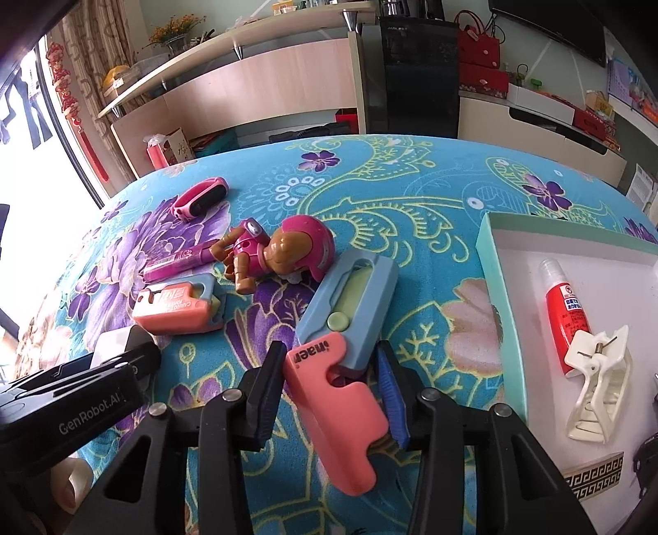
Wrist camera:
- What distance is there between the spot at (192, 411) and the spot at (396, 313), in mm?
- Straight line: 111 millimetres.
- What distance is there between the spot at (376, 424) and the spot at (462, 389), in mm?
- Straight line: 50 millimetres.
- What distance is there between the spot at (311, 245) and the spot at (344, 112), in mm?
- Straight line: 1361 millimetres.
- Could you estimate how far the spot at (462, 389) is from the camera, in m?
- Maybe 0.103 metres.
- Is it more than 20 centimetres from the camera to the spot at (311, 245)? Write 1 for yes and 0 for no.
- 0
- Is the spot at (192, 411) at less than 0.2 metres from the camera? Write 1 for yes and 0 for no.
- 1
